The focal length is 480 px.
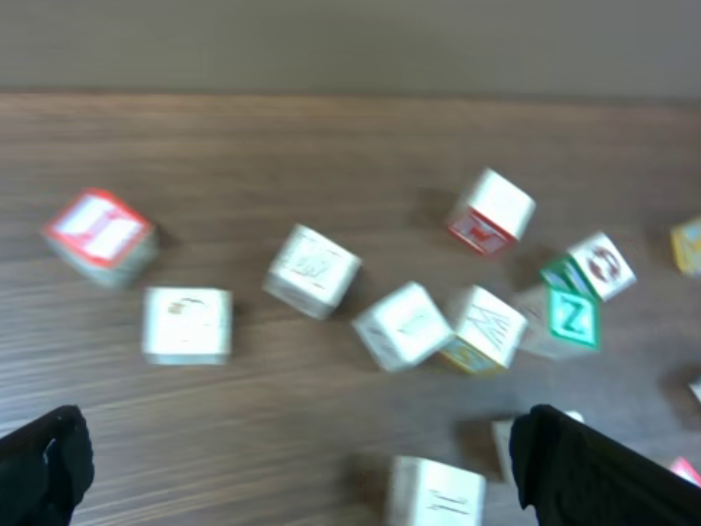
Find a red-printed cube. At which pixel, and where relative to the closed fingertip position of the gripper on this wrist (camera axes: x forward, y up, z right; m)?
[101, 235], offset (0.113, 0.046, -0.105)

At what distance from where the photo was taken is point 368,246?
28.3cm

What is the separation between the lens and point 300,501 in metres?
0.221

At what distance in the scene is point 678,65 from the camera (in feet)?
1.200

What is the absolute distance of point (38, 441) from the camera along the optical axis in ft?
0.245

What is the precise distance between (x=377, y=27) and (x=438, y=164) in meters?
0.095

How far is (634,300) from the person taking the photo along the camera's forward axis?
327mm

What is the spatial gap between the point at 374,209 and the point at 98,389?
7.12 inches

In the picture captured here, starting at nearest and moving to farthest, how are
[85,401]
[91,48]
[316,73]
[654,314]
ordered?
[85,401] < [91,48] < [316,73] < [654,314]

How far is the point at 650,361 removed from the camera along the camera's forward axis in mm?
312

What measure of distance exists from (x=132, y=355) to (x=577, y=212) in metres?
0.299

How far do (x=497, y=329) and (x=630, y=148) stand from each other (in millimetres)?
228

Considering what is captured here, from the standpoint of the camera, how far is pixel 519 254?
313 millimetres

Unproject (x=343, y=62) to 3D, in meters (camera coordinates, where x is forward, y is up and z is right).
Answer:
(0.291, 0.123, -0.005)

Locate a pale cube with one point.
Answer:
(187,325)

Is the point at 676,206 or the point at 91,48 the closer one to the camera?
the point at 91,48

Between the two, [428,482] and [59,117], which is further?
[59,117]

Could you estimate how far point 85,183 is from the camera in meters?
0.245

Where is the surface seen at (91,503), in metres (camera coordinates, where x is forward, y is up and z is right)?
(0.195, -0.105, -0.113)
